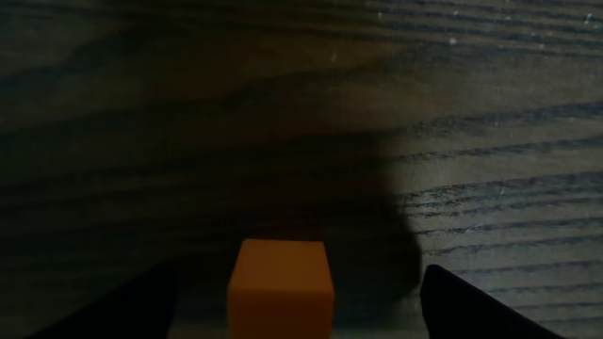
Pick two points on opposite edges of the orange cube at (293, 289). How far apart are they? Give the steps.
True size ~ 2.3 cm
Endpoints: (228, 289), (333, 289)
Size in the image = 333 - 228 = 105 px
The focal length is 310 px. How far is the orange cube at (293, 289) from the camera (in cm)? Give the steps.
Distance = focal length * true size / size in the image = 310 * 2.3 / 105 = 6.8 cm
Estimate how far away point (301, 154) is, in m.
0.090
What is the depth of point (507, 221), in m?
0.096
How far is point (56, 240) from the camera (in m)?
0.094
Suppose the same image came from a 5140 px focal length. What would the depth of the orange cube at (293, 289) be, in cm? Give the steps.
Distance = focal length * true size / size in the image = 5140 * 2.3 / 105 = 112.6 cm
